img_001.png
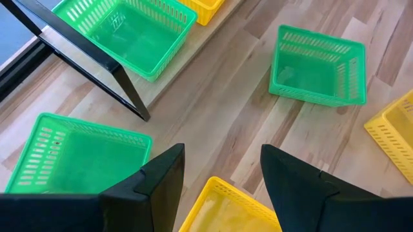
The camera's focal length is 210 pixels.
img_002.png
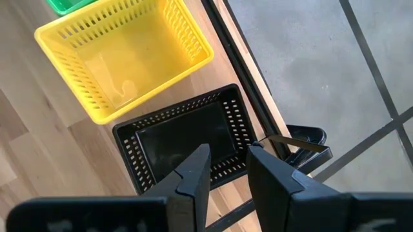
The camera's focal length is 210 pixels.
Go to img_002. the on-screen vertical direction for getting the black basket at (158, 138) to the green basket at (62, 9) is up
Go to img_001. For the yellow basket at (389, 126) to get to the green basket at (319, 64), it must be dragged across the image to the left.
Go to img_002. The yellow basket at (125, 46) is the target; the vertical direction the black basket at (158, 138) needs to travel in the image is up.
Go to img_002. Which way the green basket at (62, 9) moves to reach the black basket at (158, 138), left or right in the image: right.
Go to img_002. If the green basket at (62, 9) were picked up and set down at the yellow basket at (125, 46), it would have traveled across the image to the right.
